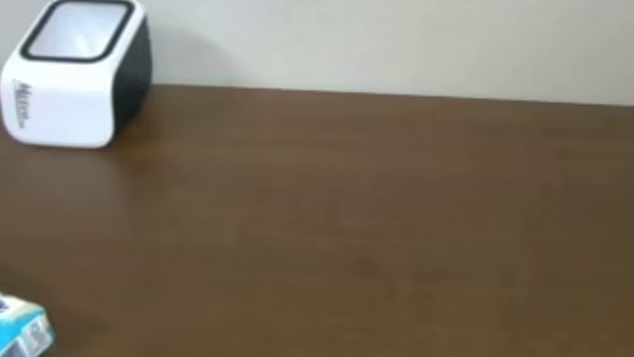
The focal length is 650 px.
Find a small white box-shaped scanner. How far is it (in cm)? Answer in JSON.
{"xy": [81, 67], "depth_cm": 49.7}
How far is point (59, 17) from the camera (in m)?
0.55
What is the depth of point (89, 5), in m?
0.56
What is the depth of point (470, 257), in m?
0.41
